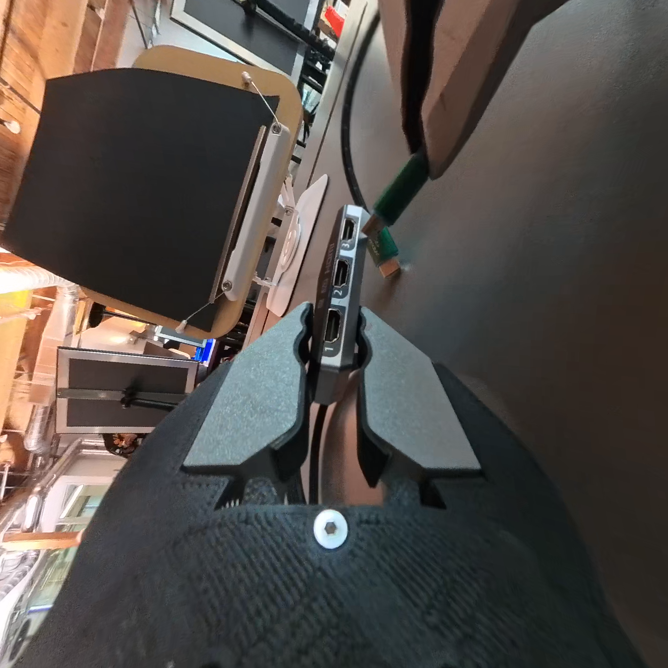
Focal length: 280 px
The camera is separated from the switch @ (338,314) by 12cm.
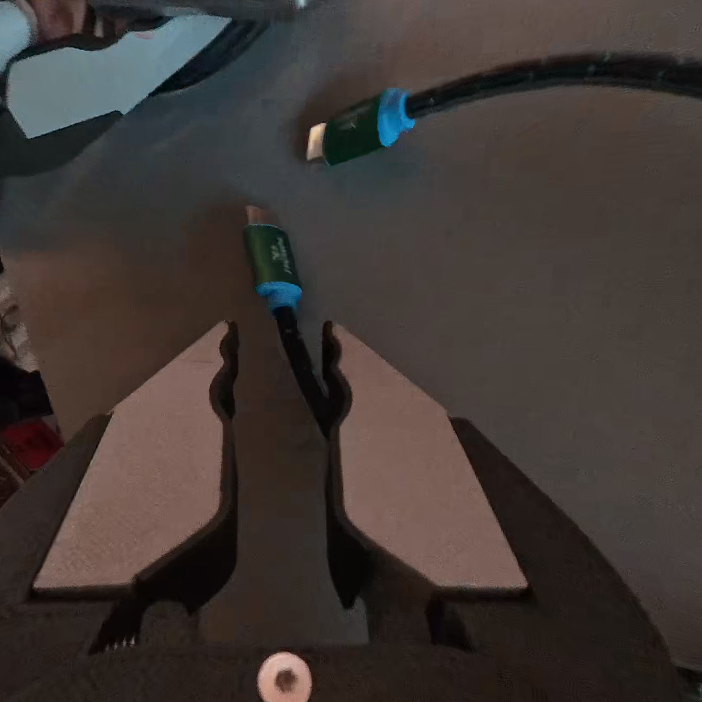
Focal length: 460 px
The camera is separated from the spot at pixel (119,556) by 6cm.
